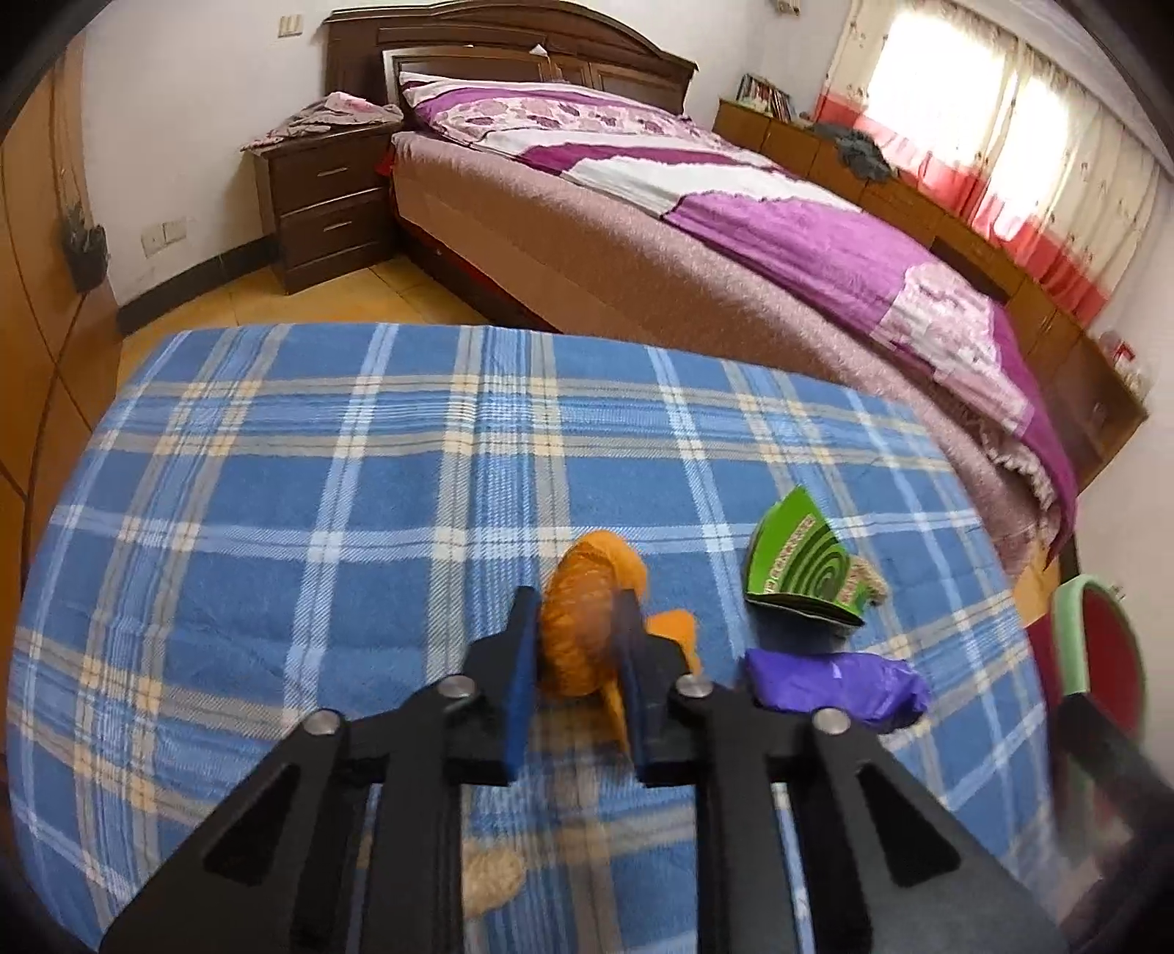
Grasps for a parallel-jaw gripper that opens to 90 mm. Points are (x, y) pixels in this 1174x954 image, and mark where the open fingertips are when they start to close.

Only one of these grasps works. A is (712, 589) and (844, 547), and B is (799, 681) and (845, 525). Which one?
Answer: B

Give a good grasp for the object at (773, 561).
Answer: [[813, 671], [838, 529]]

